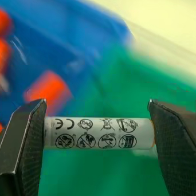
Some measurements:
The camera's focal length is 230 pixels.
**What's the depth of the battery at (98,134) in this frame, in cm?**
It's about 9.5 cm away.

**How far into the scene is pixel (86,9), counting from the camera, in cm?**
The camera is 18.8 cm from pixel (86,9).

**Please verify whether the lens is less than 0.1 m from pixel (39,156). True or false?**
True.

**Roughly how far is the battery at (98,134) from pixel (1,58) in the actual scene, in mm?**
My estimate is 156 mm.

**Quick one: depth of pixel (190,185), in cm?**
7.0 cm or so.

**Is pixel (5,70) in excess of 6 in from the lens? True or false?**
True.

